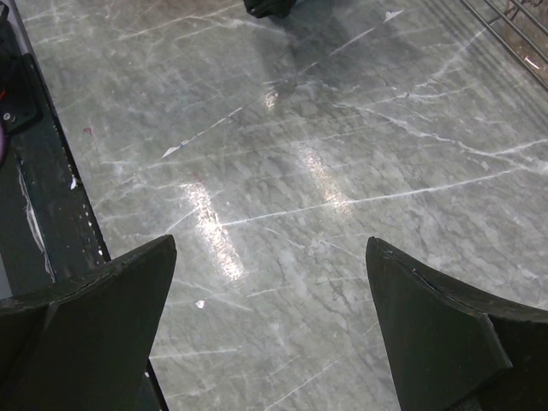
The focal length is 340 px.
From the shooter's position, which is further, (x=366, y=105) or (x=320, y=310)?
(x=366, y=105)

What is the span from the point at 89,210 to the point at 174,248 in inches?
11.83

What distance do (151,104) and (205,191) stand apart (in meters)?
0.140

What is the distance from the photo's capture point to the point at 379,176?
342mm

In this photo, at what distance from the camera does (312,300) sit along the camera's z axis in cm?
32.4

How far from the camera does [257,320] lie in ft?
1.080

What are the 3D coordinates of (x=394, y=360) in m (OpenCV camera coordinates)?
(0.038, 0.053, 0.112)

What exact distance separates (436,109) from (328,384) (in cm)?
29.1

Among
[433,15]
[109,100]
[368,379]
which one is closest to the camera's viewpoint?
[368,379]

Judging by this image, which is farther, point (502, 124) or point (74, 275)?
point (74, 275)

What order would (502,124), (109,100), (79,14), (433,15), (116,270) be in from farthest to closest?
(79,14) → (109,100) → (433,15) → (502,124) → (116,270)

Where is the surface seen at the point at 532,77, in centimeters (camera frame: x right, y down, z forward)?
(25.6, -12.8, 33.9)

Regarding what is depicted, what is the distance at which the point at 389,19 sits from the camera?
0.385 meters

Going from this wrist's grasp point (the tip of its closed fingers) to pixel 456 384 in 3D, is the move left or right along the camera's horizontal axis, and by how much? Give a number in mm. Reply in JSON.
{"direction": "right", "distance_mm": 44}

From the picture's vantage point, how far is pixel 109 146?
41.3 centimetres

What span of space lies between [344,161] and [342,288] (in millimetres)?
130

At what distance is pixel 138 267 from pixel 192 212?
0.262 meters

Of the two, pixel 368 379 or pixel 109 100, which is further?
pixel 109 100

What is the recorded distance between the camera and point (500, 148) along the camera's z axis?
32.7cm

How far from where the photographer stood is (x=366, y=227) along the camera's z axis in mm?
332

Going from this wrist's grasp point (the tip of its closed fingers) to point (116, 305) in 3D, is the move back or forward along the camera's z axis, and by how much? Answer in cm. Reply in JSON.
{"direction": "back", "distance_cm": 5.1}

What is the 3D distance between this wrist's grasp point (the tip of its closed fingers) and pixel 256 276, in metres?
0.199

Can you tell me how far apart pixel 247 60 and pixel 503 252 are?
0.342 m

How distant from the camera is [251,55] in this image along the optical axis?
40.7 centimetres

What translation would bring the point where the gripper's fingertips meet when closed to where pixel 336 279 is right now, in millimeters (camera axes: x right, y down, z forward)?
(59, 55, 176)

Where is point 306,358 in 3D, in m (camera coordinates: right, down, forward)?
(0.025, 0.144, 0.313)

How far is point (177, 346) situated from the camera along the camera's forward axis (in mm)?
337
